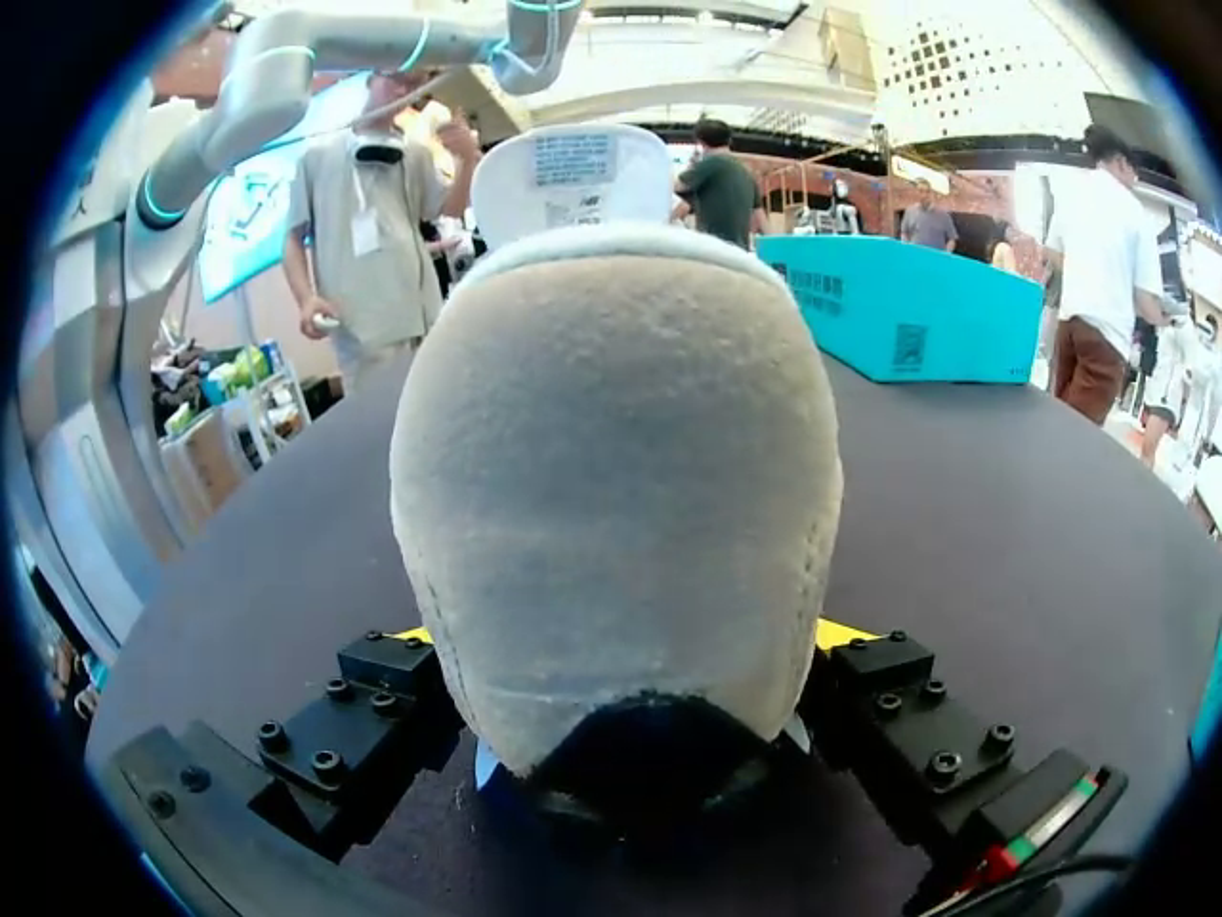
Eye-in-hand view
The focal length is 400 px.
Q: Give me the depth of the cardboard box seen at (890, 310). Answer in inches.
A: 11.7
